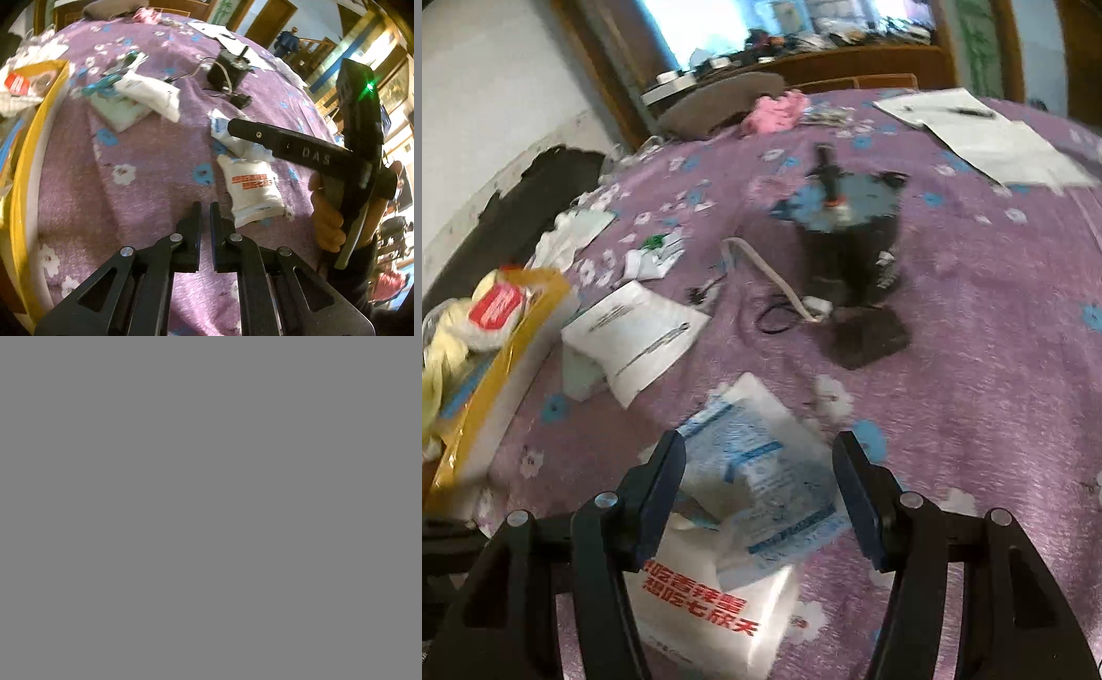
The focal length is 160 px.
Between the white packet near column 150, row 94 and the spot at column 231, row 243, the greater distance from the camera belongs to the white packet near column 150, row 94.
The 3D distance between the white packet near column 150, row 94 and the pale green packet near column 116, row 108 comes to 1.5 inches.
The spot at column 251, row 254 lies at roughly 2.5 inches from the camera.
